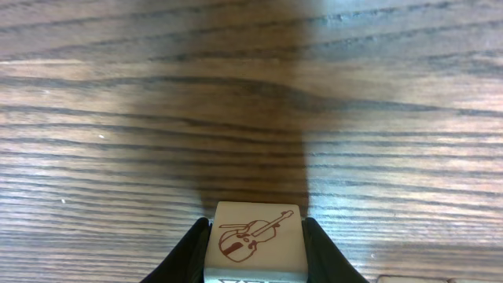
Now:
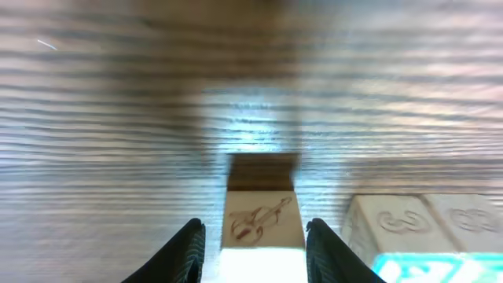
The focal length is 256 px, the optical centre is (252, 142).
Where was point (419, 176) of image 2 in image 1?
[448, 261]
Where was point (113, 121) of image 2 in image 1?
[150, 199]
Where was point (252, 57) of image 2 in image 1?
[282, 151]
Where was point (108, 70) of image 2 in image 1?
[151, 158]
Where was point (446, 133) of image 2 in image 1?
[473, 221]
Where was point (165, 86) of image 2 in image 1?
[200, 172]
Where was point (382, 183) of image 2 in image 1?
[408, 266]
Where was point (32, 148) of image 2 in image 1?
[73, 220]
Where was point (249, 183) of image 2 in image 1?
hidden
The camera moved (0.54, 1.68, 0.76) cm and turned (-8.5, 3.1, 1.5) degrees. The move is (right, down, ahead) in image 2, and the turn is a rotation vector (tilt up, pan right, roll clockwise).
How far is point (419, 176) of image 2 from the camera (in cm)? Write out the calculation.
Match in image 1: (448, 261)
Lens distortion: small
Without the rotation = (448, 261) rotated by (8.5, -3.1, -1.5) degrees = (420, 210)
Parallax in y = 210 - 176 = 34 px
Pixels from centre = 210 - 142 = 68 px
Depth = (focal length * move down - pixels from centre * move ahead) / parallax = (256 * 1.68 - 68 * 0.76) / 34 = (430.08 - 51.68) / 34 = 378.4 / 34 = 11.1 cm
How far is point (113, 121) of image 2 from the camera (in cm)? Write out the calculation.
Match in image 1: (150, 199)
Lens distortion: small
Without the rotation = (150, 199) rotated by (8.5, -3.1, -1.5) degrees = (137, 164)
Parallax in y = 164 - 121 = 43 px
Pixels from centre = 164 - 142 = 22 px
Depth = (focal length * move down - pixels from centre * move ahead) / parallax = (256 * 1.68 - 22 * 0.76) / 43 = (430.08 - 16.72) / 43 = 413.36 / 43 = 9.6 cm
